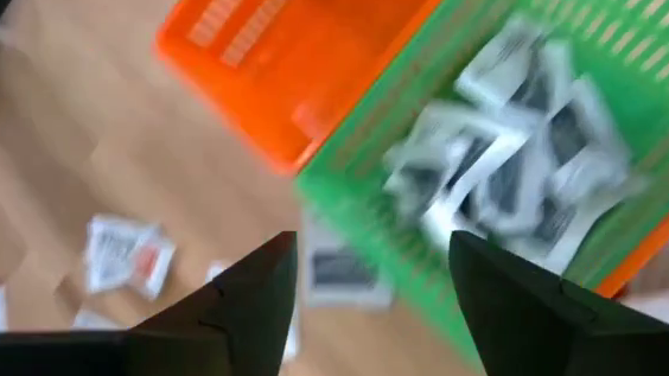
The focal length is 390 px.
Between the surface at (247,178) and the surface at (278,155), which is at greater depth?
surface at (247,178)
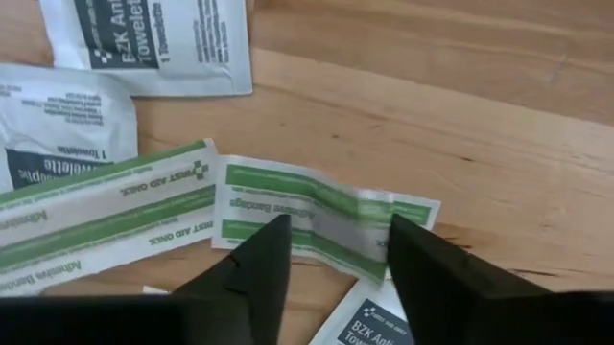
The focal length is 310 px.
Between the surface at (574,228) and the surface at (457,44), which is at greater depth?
surface at (574,228)
